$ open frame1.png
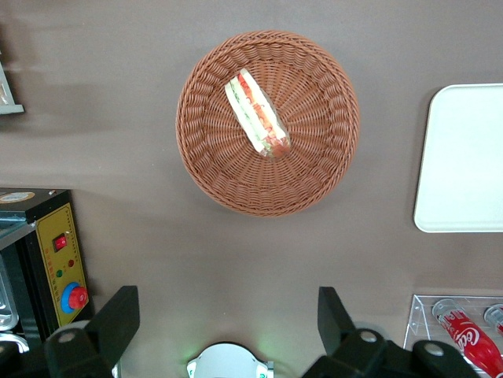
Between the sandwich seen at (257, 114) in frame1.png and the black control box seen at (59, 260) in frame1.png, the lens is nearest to the sandwich.
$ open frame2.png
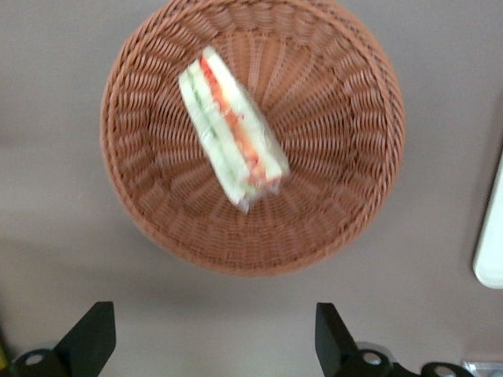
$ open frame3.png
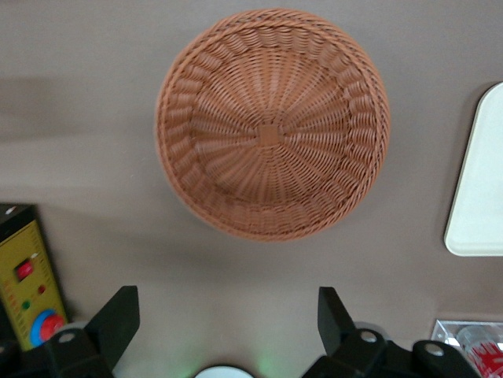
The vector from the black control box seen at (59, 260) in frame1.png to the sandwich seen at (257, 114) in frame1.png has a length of 44.9 centimeters.
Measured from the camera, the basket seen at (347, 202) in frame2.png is 37.3 centimeters away.
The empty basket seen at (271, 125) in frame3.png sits 41.3 centimeters from the camera.
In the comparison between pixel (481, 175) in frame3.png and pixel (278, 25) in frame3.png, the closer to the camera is pixel (278, 25) in frame3.png.
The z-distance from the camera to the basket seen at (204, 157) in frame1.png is 53.7 centimeters.
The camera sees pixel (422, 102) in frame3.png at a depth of 40.9 centimeters.
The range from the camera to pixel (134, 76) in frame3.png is 41.2 centimeters.
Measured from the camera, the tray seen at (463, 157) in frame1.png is 53.8 centimeters away.
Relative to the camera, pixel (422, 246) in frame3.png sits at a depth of 49.6 centimeters.
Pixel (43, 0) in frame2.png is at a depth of 33.6 centimeters.
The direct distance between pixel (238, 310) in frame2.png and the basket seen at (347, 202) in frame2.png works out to 22.3 centimeters.
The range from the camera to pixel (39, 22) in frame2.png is 34.3 centimeters.
